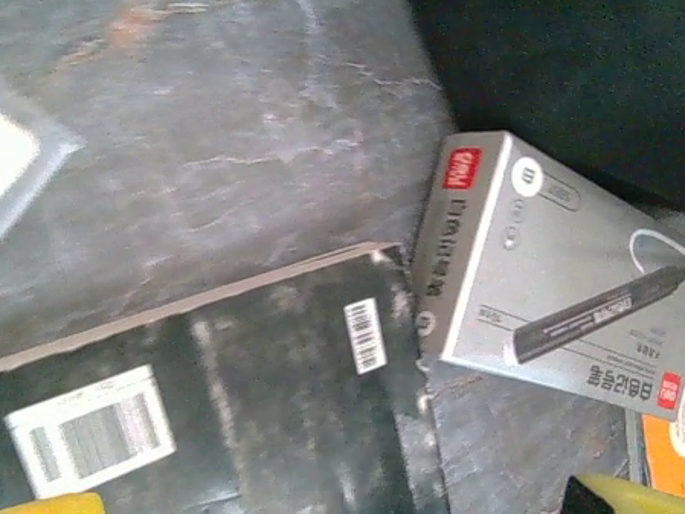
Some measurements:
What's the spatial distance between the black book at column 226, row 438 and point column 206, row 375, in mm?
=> about 22 mm
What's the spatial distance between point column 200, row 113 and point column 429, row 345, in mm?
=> about 112 mm
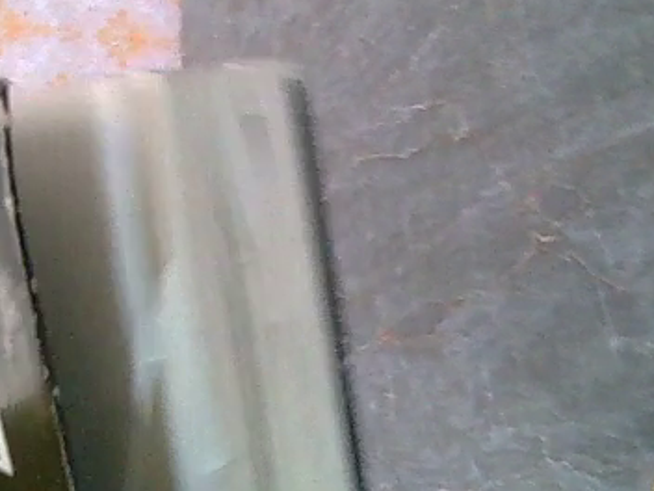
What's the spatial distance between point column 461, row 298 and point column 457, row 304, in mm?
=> about 3 mm
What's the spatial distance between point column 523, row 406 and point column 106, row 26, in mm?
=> about 608 mm
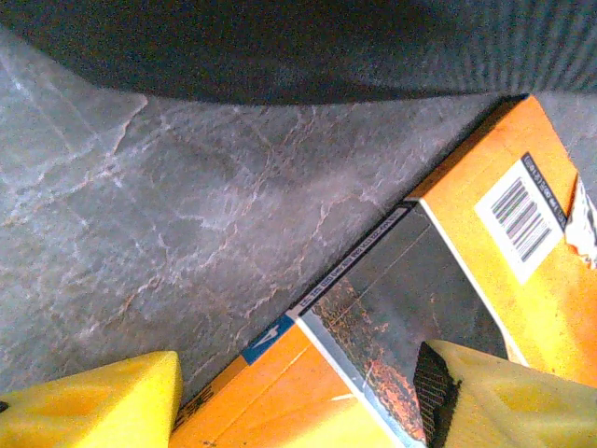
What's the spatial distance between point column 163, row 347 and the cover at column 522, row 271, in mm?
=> about 121 mm
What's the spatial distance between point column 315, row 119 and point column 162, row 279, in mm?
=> about 63 mm
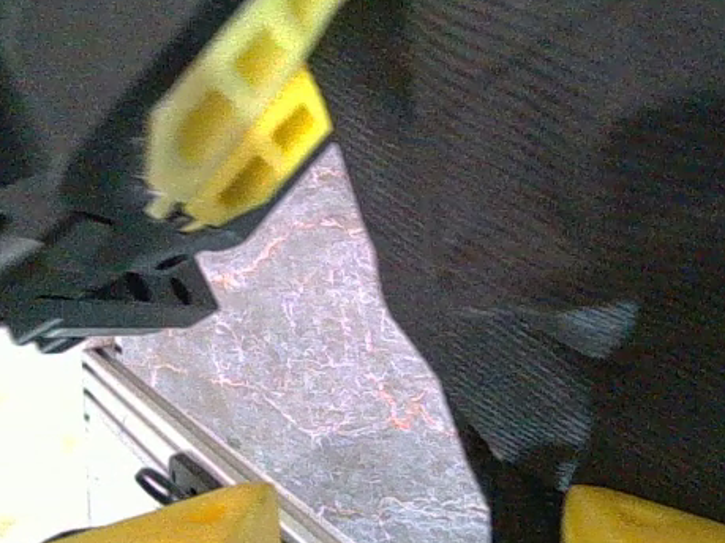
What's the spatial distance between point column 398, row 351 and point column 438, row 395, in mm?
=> about 31 mm
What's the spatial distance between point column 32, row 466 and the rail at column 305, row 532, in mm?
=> about 413 mm
